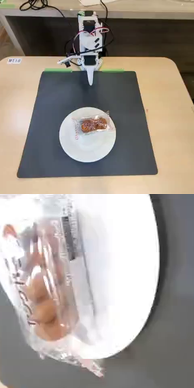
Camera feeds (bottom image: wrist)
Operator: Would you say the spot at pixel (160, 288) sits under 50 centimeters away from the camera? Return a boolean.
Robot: true
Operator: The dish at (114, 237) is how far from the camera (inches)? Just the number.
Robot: 8
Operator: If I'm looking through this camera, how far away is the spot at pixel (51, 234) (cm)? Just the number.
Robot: 21
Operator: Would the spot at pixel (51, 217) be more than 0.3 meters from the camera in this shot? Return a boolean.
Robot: false
